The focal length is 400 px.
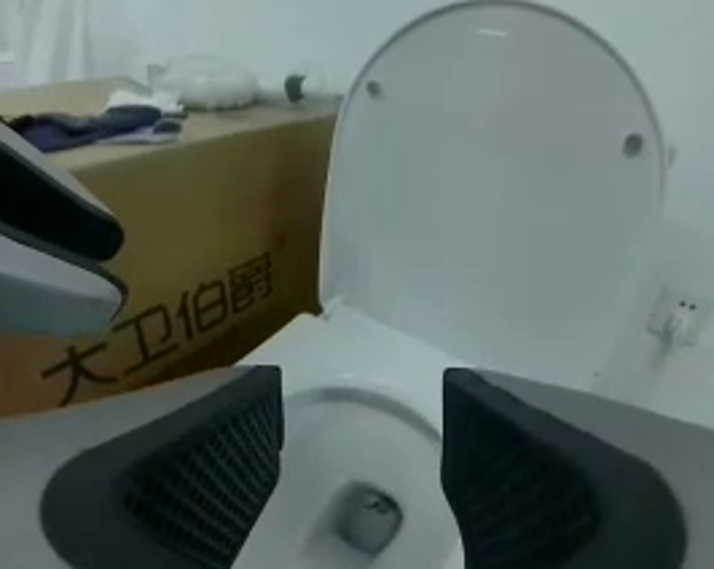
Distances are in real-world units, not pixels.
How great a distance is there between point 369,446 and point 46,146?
0.550 metres

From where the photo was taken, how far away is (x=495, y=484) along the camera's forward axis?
0.084m

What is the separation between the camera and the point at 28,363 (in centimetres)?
36.7

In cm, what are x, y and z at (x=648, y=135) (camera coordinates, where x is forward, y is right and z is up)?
(29.4, 25.9, 11.8)

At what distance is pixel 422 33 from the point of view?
36.9 cm

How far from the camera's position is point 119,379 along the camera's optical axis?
469 mm

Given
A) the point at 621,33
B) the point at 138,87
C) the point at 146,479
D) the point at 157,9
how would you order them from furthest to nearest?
the point at 157,9
the point at 138,87
the point at 621,33
the point at 146,479

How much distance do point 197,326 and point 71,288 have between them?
440mm

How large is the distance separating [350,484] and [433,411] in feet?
0.712

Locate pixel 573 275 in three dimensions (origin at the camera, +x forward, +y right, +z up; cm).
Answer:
(37.8, 21.3, 0.2)

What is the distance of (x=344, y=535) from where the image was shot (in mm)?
581

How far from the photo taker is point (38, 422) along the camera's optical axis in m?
0.075

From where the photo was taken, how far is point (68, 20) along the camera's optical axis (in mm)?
887

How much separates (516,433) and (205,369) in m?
0.575

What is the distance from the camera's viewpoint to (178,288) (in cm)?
49.8

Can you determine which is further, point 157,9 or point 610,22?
point 157,9

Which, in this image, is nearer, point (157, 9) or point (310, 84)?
point (310, 84)

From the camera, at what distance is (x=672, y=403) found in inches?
23.97

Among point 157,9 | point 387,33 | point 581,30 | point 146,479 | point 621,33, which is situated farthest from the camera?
point 157,9

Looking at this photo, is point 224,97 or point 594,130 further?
point 224,97

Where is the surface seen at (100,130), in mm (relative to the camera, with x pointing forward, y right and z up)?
(420, -315, 172)

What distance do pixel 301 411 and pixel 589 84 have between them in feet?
1.693

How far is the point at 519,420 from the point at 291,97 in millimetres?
678
